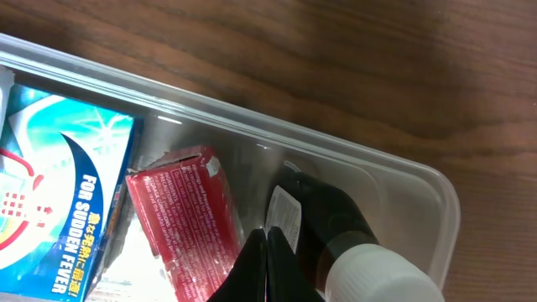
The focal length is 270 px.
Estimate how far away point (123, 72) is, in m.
0.162
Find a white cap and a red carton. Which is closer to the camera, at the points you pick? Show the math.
White cap: at (379, 278), depth ~ 7.5 cm
Red carton: at (189, 213), depth ~ 10.3 cm
Depths: 7.5 < 10.3
Closer to the camera: white cap
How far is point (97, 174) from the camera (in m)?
0.135
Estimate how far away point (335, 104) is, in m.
0.189
